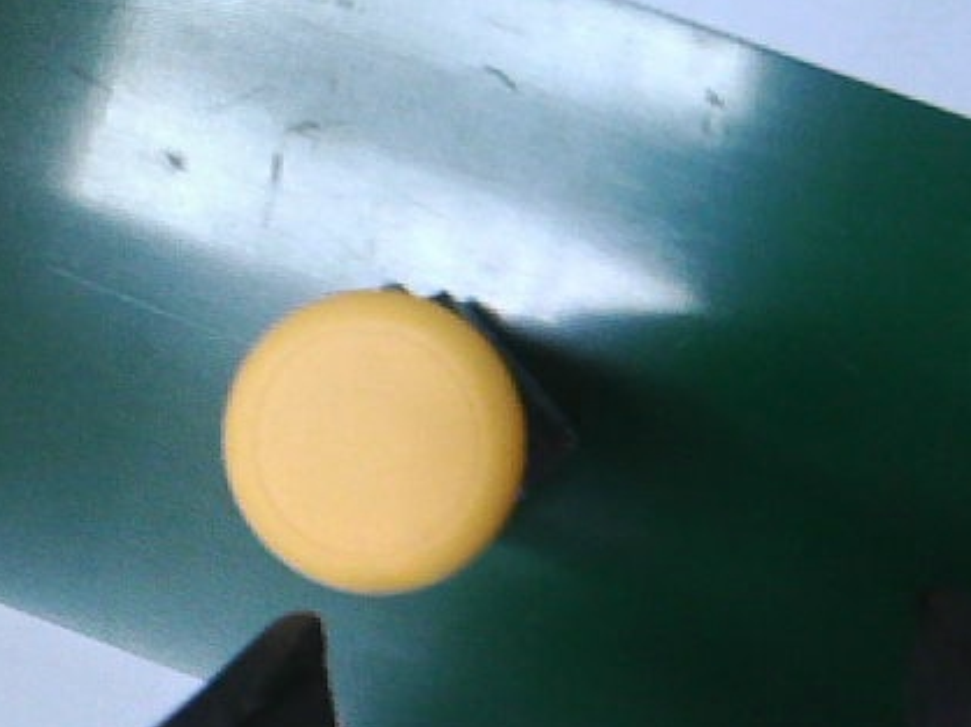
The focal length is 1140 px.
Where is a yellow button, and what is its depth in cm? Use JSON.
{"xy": [375, 442], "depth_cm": 14.2}
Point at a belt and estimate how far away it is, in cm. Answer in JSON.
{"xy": [851, 433], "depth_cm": 21.4}
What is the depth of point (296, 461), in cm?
14.2
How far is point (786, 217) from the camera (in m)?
0.214
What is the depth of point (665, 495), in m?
0.215
